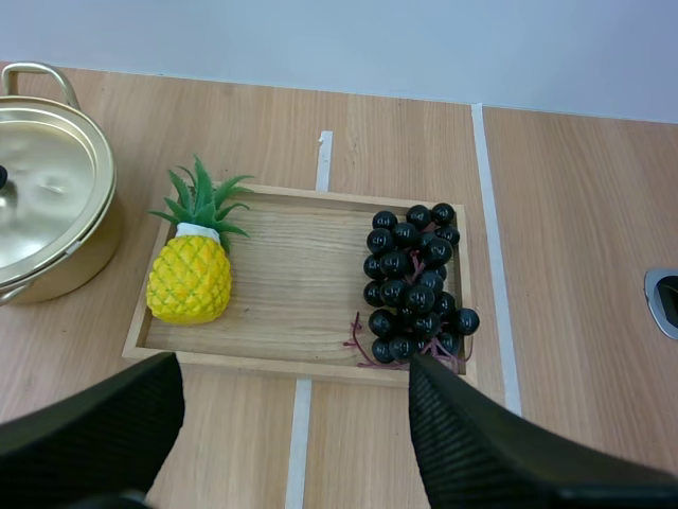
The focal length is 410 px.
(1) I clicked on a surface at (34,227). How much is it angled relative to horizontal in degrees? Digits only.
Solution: 4
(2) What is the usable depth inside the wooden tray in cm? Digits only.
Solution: 1.6
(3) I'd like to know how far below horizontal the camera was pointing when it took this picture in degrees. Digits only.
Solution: 64
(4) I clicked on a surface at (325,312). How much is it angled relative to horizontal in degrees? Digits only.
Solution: 1
